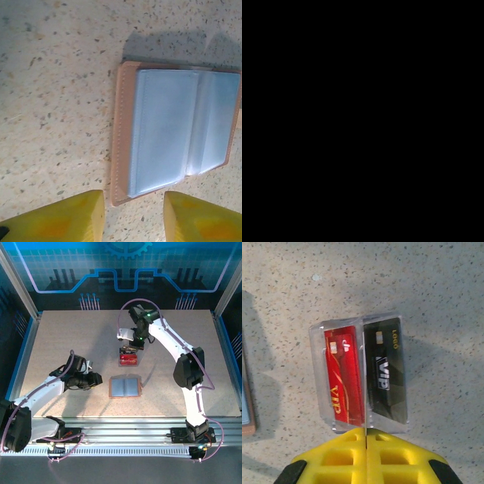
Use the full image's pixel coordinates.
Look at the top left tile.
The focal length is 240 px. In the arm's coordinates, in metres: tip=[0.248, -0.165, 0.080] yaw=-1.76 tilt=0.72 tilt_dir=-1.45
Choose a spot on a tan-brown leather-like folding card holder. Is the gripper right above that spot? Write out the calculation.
Tan-brown leather-like folding card holder: pixel (180, 130)
Where the gripper would land: (58, 147)
Gap right in the picture ≈ 0.097 m
Gap up in the picture ≈ -0.007 m (as if seen from straight overhead; perspective puts the point's pixel above the landing spot)
Picture right, in the arm's axes = (cos(yaw), sin(yaw)) = (cos(-1.76), sin(-1.76)) = (-0.188, -0.982)
Picture up, in the arm's axes = (-sin(yaw), cos(yaw)) = (0.982, -0.188)
Move = gap right × picture right + gap up × picture up = 0.097 × (-0.188, -0.982) + (-0.007) × (0.982, -0.188) = (-0.025, -0.094) m
Goal = tip + move = (0.248, -0.165) + (-0.025, -0.094) = (0.223, -0.259) m
Distance to move = √((-0.025)² + (-0.094)²) = 0.097 m
Lined up (within 0.02 m)? 0.097 ≥ 0.02, so no
